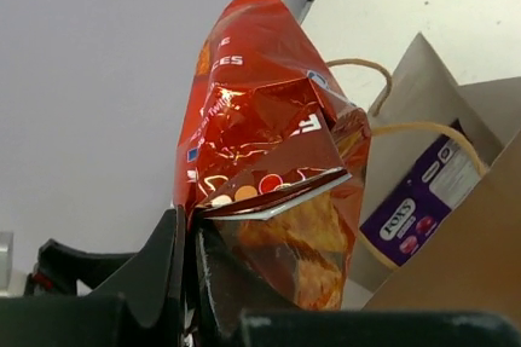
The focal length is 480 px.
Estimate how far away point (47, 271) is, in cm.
46.8
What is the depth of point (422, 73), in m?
0.363
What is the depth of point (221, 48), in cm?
15.1
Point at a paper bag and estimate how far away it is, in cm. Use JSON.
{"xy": [496, 255], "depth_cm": 33.9}
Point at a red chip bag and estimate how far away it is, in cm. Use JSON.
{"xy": [273, 143], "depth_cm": 13.3}
